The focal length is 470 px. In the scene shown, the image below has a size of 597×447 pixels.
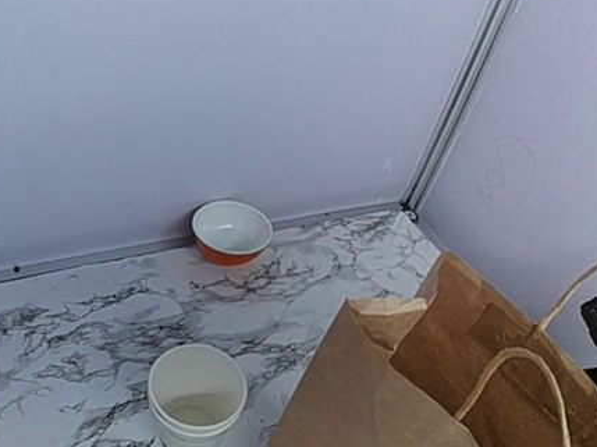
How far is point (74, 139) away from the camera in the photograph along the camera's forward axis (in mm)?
537

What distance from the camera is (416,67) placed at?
0.750 meters

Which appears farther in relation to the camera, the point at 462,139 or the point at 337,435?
the point at 462,139

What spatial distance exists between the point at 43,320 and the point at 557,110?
82.6 centimetres

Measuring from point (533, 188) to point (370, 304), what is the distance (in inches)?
23.94

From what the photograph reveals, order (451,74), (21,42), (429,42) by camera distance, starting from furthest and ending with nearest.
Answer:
(451,74) > (429,42) > (21,42)

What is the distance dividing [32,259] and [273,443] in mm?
459

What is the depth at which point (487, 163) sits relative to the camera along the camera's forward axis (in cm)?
82.0

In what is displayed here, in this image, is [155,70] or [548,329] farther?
[548,329]

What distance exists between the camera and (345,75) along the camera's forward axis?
0.689 meters

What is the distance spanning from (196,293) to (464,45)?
61.5 cm

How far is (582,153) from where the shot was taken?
2.151ft

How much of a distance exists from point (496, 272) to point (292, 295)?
411 millimetres

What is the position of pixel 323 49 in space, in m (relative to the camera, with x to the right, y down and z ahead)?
(0.035, -0.247, 0.638)

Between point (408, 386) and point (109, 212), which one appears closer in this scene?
point (408, 386)

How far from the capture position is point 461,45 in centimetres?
76.3

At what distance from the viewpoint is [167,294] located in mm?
623

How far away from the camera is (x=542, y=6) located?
66.4cm

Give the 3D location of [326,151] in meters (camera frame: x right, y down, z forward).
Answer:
(0.046, -0.120, 0.776)

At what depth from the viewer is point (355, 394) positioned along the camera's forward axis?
10.27 inches

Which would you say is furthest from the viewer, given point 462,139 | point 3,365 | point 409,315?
point 462,139

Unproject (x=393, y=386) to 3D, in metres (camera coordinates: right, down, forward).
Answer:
(0.050, 0.085, 0.233)

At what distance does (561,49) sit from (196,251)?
26.41 inches
